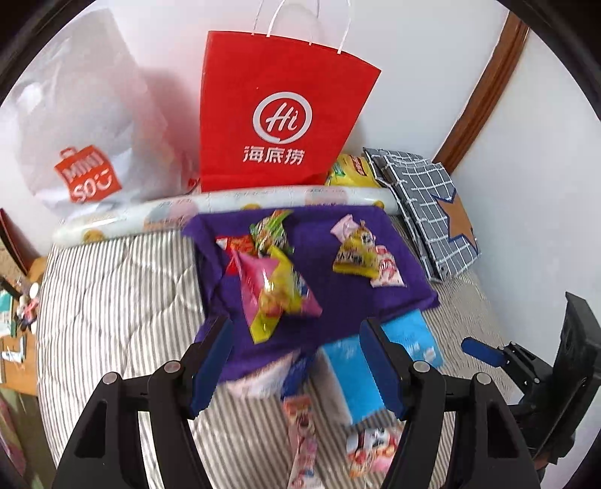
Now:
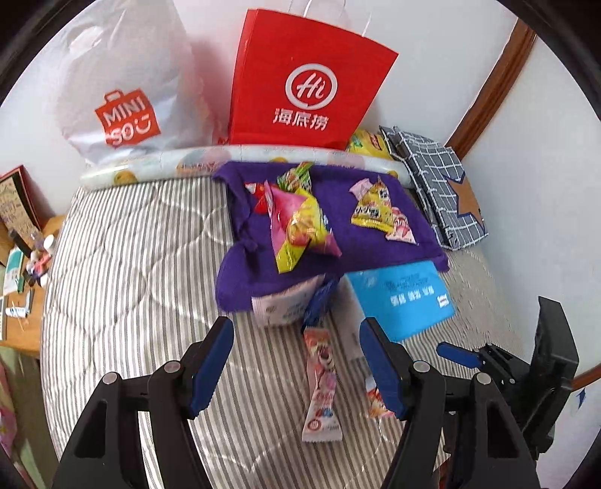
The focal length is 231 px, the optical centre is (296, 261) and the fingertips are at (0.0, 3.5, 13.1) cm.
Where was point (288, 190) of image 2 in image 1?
[260, 250]
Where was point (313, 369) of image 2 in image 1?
[294, 435]
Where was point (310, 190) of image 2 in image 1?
[284, 244]
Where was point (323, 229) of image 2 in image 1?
[297, 298]
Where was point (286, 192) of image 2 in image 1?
[255, 257]
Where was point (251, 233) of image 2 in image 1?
[224, 297]
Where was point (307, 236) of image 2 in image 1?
[280, 307]
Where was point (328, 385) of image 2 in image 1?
[309, 449]
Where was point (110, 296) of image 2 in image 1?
[96, 367]
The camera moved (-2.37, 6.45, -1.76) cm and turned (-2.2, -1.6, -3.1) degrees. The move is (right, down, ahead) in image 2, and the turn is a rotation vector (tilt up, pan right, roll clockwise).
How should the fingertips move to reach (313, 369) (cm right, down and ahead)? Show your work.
Same point in image 1: (294, 435)
Lens distortion: too large to triangulate
Estimated depth ≈ 21.2 cm
Right of the camera ≈ 1.7 cm
Down from the camera ≈ 10.7 cm
Offset = (right, down, depth) - fingertips = (1.7, 10.7, 21.2) - (0.0, 3.5, 13.1) = (1.7, 7.2, 8.1) cm
Between the fingers? no
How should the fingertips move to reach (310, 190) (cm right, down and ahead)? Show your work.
Same point in image 1: (284, 244)
Lens distortion: small
Corrected for the turn = (284, 244) rotated by (2.2, 1.6, 3.1) degrees = (292, 235)
Shift in y = 235 - 190 = 45 px
Pixels from centre = 235 - 261 = -26 px
Depth = (focal length × move down - pixels from centre × move ahead) / shift = (231 × 6.45 - (-26) × (-1.76)) / 45 = (1489.95 - 45.76) / 45 = 1444.19 / 45 = 32.1 cm
Right of the camera ≈ 1.9 cm
Down from the camera ≈ -10.1 cm
Offset = (right, down, depth) - fingertips = (1.9, -10.1, 32.1) - (0.0, 3.5, 13.1) = (1.9, -13.6, 19.0) cm
Between the fingers? no
